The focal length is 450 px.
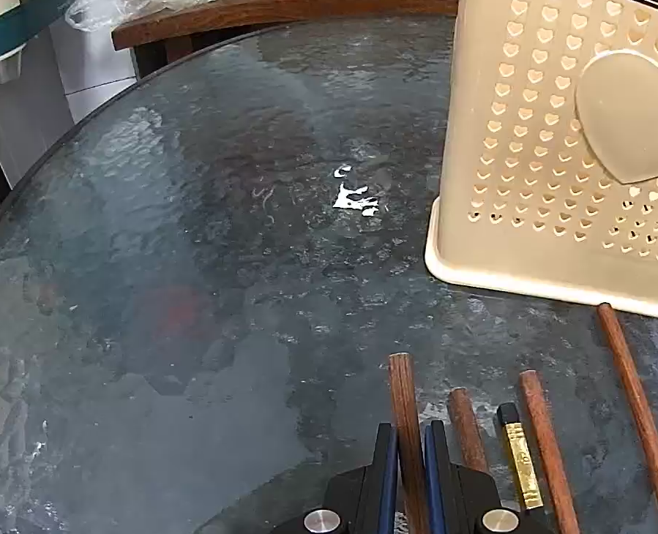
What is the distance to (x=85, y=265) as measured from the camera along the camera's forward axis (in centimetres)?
22.6

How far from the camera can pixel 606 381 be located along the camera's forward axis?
0.156m

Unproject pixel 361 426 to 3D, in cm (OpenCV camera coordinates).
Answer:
(1.1, 5.8, 15.5)

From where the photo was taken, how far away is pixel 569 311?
181 millimetres

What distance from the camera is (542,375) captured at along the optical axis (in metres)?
0.161

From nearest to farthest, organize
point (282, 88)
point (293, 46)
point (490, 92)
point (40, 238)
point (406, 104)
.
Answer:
point (490, 92) < point (40, 238) < point (406, 104) < point (282, 88) < point (293, 46)

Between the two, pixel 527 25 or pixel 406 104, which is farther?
pixel 406 104

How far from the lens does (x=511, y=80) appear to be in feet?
0.400

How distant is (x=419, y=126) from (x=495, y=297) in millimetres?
153

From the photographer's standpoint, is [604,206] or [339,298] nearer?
[604,206]

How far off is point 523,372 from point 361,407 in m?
0.063

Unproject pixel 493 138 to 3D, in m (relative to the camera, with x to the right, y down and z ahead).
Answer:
(0.054, -0.045, 0.140)

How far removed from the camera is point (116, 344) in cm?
18.9

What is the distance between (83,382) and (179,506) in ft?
0.249

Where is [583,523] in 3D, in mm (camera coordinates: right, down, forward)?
(86, 89, 119)

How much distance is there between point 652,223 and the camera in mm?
141

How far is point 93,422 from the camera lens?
163 millimetres

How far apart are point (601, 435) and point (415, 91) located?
28.7 cm

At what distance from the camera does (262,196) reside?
9.85 inches

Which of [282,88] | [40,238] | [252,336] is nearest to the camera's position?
[252,336]

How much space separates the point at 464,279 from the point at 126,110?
12.98 inches

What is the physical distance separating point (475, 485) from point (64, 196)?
1.016 ft

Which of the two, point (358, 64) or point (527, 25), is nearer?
point (527, 25)
